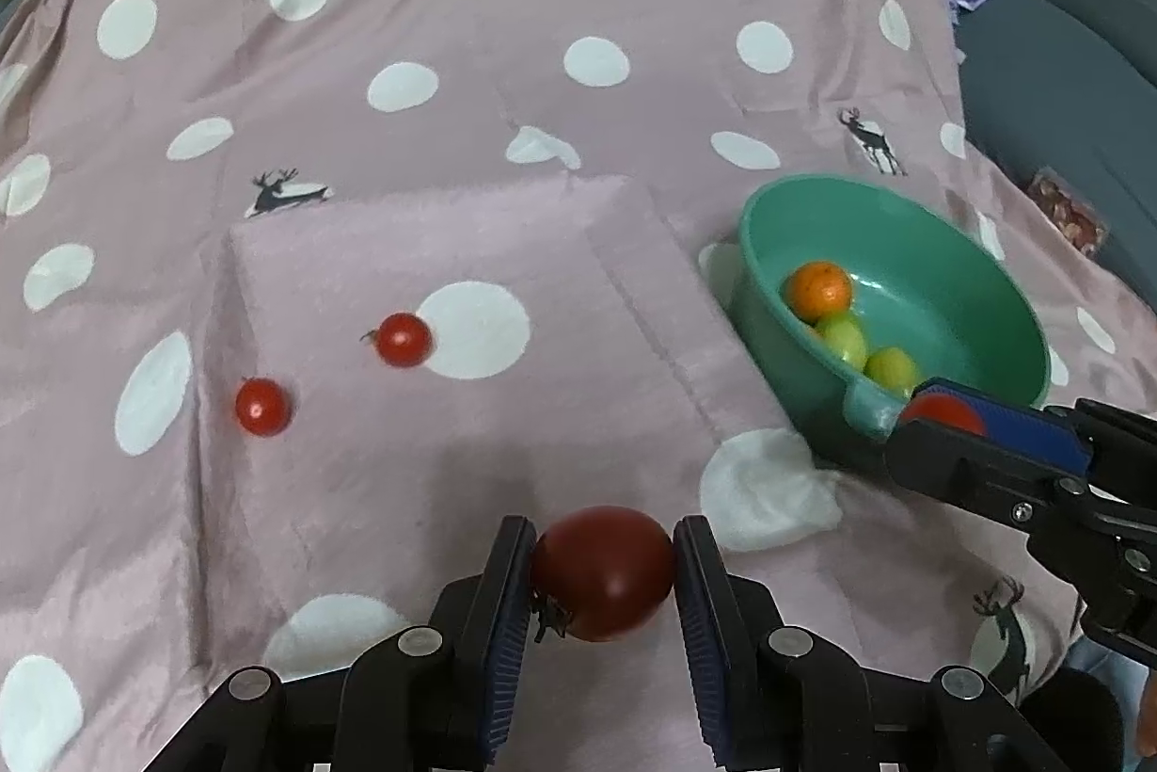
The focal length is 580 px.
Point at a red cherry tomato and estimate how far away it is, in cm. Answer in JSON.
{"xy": [603, 561], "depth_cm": 10.3}
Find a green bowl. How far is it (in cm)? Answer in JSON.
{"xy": [932, 297], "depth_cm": 36.8}
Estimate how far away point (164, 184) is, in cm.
35.6
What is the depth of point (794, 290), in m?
0.352
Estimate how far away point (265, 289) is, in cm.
29.5
